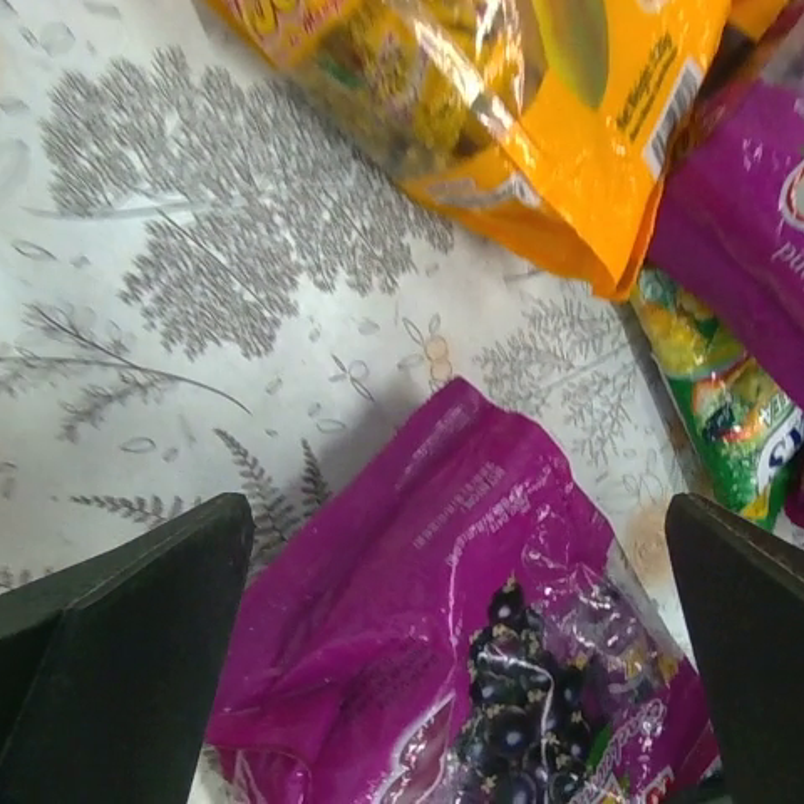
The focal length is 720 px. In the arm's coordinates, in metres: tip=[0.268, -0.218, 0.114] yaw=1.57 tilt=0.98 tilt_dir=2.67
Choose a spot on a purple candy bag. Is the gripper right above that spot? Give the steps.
Purple candy bag: pixel (451, 670)
Where the gripper would land: (291, 457)
Error right in the image ≈ 0.022 m
Error up in the image ≈ -0.054 m
Image right, in the arm's axes = (cos(yaw), sin(yaw)) = (cos(1.57), sin(1.57)) = (0.001, 1.000)
Image up, in the arm's axes = (-sin(yaw), cos(yaw)) = (-1.000, 0.001)
Move = error right · image right + error up · image up = 0.022 · (0.001, 1.000) + (-0.054) · (-1.000, 0.001) = (0.054, 0.022) m
New position = tip + move = (0.268, -0.218) + (0.054, 0.022) = (0.322, -0.196) m
Distance to move = √(0.054² + 0.022²) = 0.058 m
Lined up (within 0.02 m)? 0.058 ≥ 0.02, so no
